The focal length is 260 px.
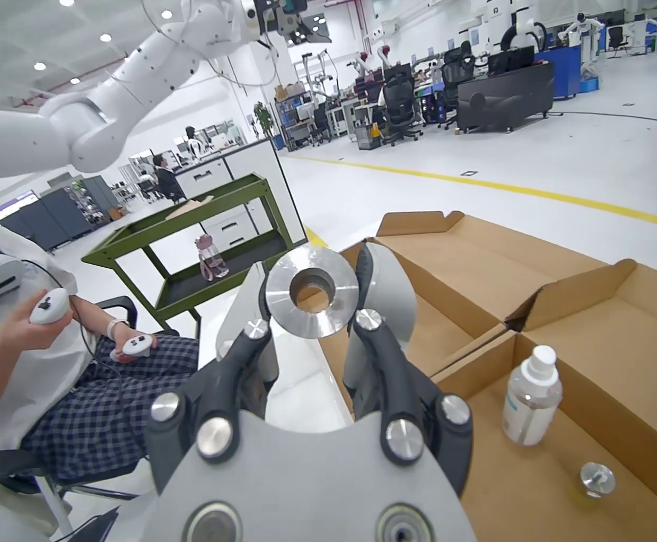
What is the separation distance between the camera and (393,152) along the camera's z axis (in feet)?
12.332

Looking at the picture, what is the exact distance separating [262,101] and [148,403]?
7294mm

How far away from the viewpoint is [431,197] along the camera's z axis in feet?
7.046

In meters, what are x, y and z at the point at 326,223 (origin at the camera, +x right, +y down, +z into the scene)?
(-0.041, -0.449, 2.378)

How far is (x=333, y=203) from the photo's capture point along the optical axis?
9.099ft

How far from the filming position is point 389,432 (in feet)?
0.191

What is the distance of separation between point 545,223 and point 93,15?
6.960m

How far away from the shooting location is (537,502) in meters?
0.220

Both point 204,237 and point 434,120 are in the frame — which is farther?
point 434,120

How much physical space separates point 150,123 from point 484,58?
678.2 centimetres

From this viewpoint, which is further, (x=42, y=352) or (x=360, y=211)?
(x=360, y=211)

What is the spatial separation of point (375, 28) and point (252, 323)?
8281 millimetres

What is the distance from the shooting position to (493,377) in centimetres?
31.7

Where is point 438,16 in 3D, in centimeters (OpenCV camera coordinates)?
(236.2, -542.2, 495.8)

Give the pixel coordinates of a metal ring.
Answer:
(314,325)

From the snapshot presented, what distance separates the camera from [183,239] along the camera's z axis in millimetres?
3264

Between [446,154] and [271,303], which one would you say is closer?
[271,303]

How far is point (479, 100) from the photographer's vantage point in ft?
9.712
